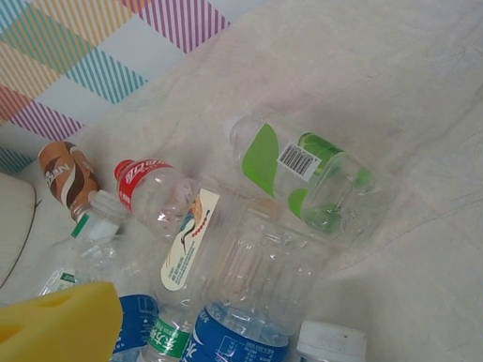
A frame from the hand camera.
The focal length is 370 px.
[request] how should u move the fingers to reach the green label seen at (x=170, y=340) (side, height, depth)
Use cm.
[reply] 9.4 left / 16.4 down / 11.2 forward
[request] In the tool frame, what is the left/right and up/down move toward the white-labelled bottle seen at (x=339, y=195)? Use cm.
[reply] 2.5 right / 5.2 down
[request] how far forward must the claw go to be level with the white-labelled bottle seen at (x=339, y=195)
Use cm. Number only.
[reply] 13.3
